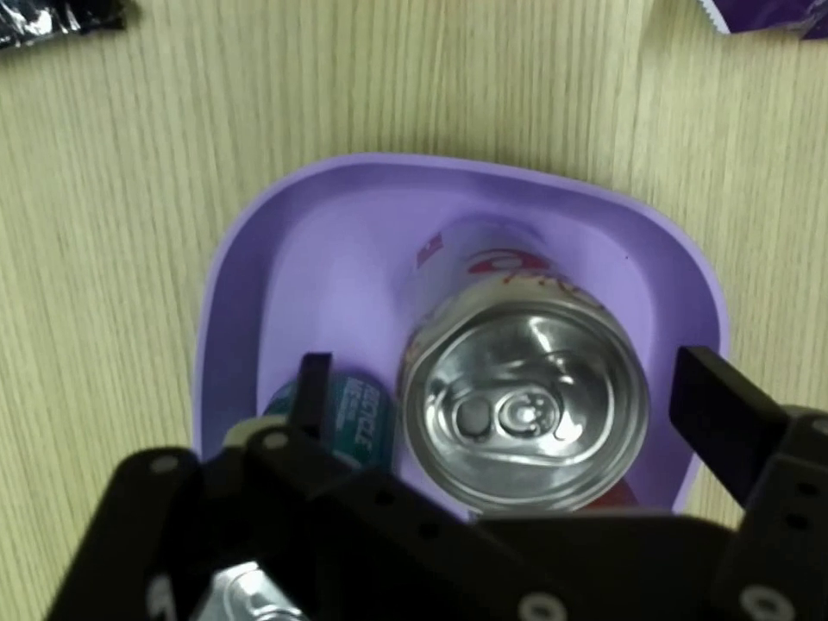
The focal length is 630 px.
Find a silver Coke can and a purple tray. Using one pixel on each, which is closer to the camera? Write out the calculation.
Silver Coke can: pixel (523, 386), depth ≈ 14.2 cm
Purple tray: pixel (312, 266), depth ≈ 24.2 cm
Depths: 14.2 < 24.2
Closer to the camera: silver Coke can
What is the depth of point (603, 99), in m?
0.219
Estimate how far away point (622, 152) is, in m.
0.224
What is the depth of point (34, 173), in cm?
23.9
